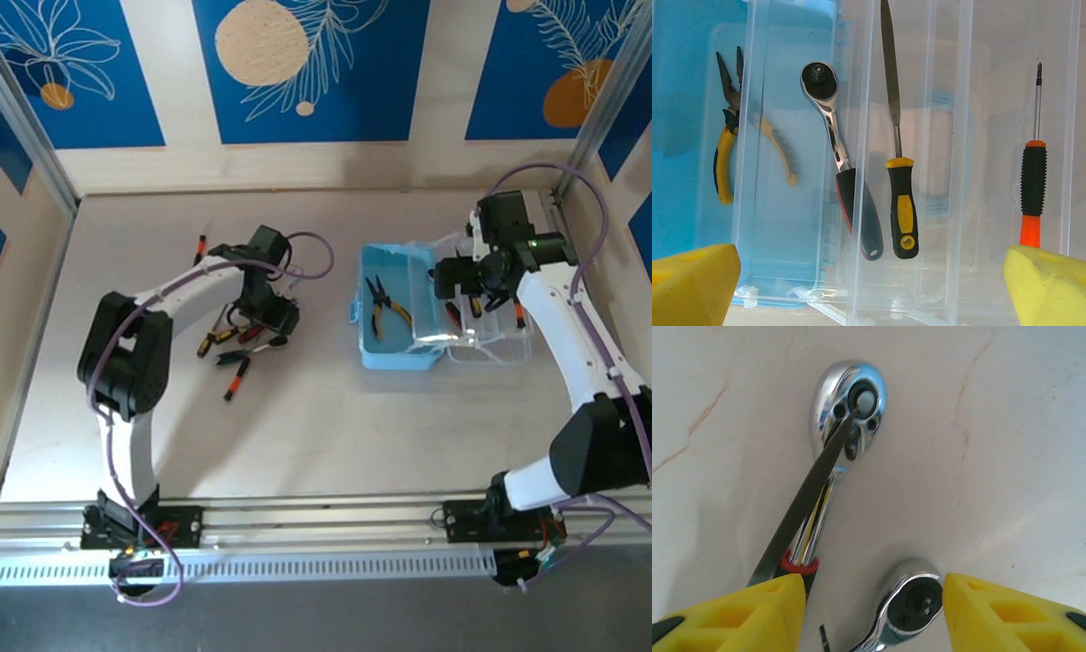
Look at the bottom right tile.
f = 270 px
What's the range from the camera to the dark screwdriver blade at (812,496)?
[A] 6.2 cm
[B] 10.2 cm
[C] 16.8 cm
[B]
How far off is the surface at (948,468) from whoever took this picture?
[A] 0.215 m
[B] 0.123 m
[B]
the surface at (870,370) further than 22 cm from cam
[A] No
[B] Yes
[A]
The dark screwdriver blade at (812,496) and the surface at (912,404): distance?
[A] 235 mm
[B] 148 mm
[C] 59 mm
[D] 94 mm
[C]
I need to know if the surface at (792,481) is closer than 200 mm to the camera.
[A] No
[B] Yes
[B]
